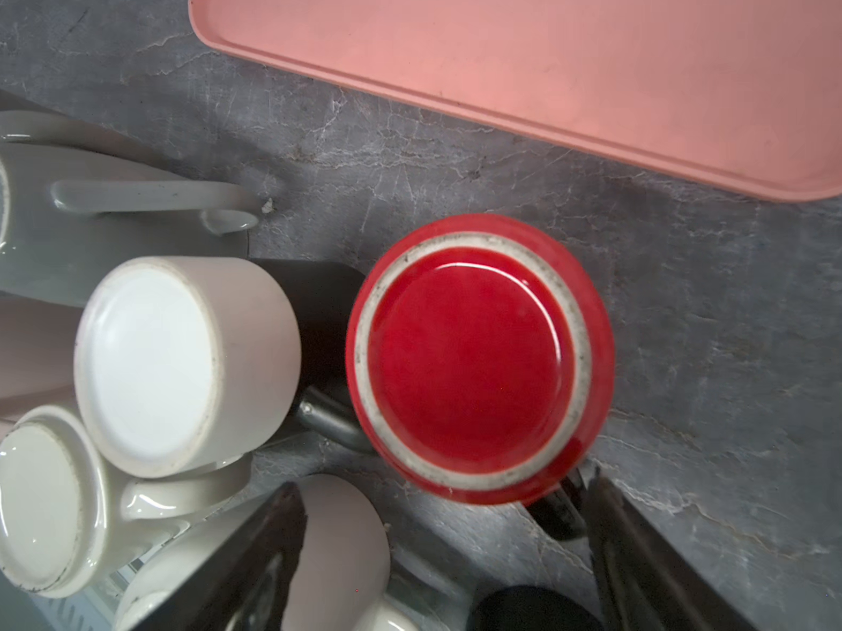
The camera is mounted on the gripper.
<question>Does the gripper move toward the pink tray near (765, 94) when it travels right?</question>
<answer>Yep</answer>
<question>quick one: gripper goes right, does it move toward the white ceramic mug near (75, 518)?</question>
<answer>Nope</answer>
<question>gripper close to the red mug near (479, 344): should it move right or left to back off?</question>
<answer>left</answer>
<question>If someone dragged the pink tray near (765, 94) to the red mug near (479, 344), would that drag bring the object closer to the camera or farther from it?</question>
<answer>closer</answer>
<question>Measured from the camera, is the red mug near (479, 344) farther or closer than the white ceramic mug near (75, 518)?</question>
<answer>closer</answer>
